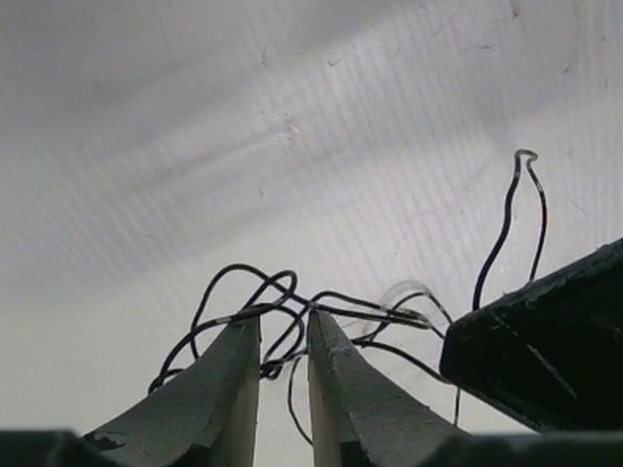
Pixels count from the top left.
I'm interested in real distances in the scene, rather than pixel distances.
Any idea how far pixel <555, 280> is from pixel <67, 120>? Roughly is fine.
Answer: approximately 14 cm
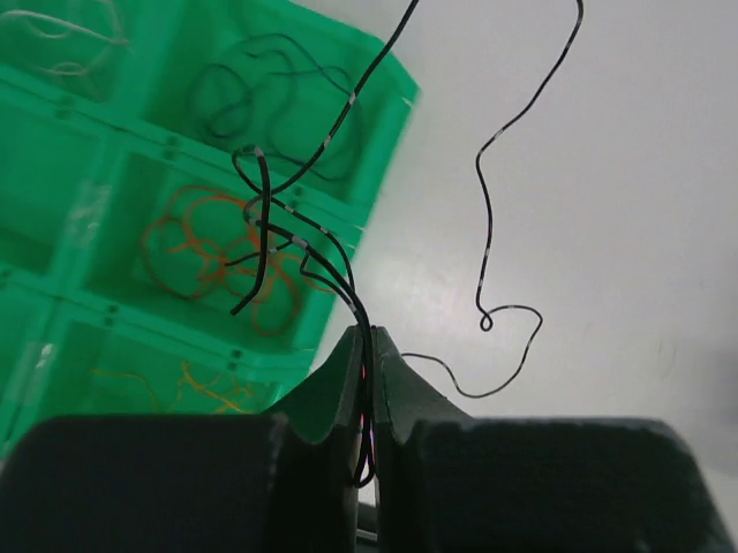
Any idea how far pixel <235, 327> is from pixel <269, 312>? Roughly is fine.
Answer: approximately 3 cm
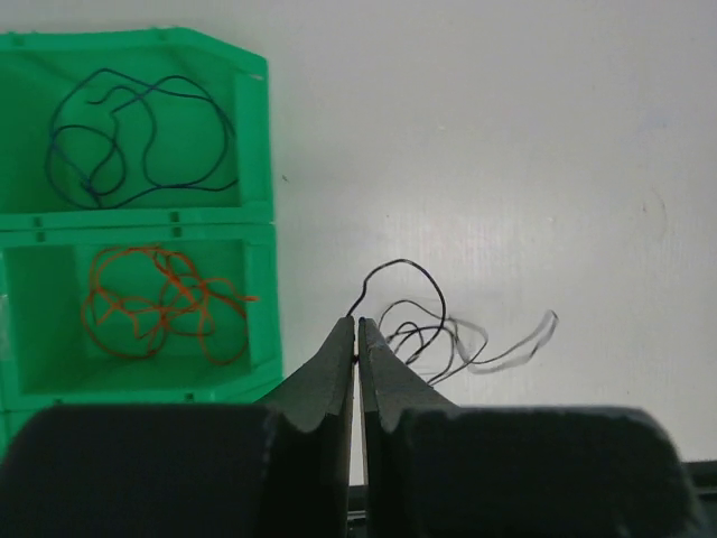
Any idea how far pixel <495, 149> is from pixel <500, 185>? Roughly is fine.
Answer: approximately 3 cm
